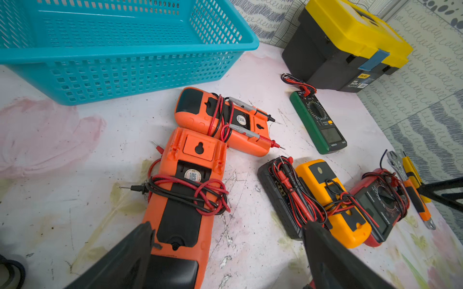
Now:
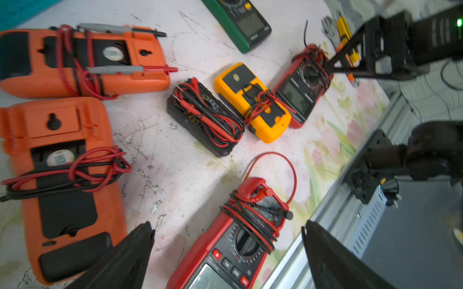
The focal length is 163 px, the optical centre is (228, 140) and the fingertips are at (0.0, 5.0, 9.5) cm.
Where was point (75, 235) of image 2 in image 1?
[176, 250]
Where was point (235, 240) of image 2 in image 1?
out of view
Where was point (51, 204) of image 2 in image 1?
[172, 209]
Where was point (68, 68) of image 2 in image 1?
[217, 119]
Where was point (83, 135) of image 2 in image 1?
[212, 166]
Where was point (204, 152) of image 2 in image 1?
[278, 226]
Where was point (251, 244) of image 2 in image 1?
out of view
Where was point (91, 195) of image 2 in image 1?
[200, 217]
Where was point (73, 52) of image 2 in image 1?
[222, 111]
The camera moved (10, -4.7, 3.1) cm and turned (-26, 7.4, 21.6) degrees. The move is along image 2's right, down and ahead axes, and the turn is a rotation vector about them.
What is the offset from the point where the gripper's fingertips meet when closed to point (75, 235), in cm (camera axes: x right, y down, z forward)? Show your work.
Same point in image 1: (176, 250)
Lens distortion: small
With the camera's turn undone = (176, 250) rotated by (26, -7.4, -21.6) degrees = (190, 179)
Disparity in x = 190 - 75 = 115 px
Pixels from centre = 190 - 228 = -38 px
Depth = (focal length × move right - pixels from centre × move ahead) / disparity = (163 × 10 - (-38) × 3.1) / 115 = (1630 - (-117.8)) / 115 = 1747.8 / 115 = 15.2 cm
Right of the camera ≈ -14.3 cm
Down from the camera ≈ 8.4 cm
Offset = (right, down, depth) - fingertips = (-14.3, 8.4, 15.2) - (0.0, 5.0, 9.5) = (-14.3, 3.4, 5.7) cm
Would the fingertips close on that exact spot? no
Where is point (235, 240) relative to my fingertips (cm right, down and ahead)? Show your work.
Same point in image 1: out of view, so can't triangulate
Estimated depth ≈ 19.8 cm
Right of the camera ≈ 0.9 cm
Down from the camera ≈ 11.3 cm
Offset = (right, down, depth) - fingertips = (0.9, 11.3, 19.8) - (0.0, 5.0, 9.5) = (0.9, 6.3, 10.3) cm
Would the fingertips close on that exact spot? no
